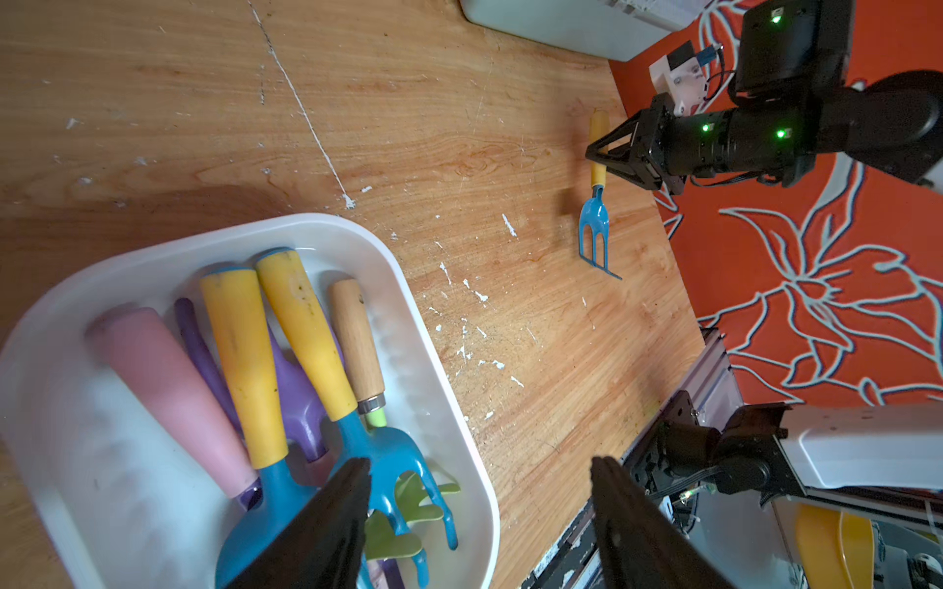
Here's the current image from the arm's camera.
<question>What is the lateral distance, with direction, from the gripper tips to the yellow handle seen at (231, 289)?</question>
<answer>Something like 12.9 centimeters left.</answer>
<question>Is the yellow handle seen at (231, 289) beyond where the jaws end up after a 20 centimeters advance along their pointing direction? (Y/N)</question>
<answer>N</answer>
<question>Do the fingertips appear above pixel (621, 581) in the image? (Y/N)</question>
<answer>Y.</answer>
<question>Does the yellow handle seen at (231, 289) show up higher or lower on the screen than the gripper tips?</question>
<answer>In the photo, the yellow handle seen at (231, 289) appears higher than the gripper tips.</answer>
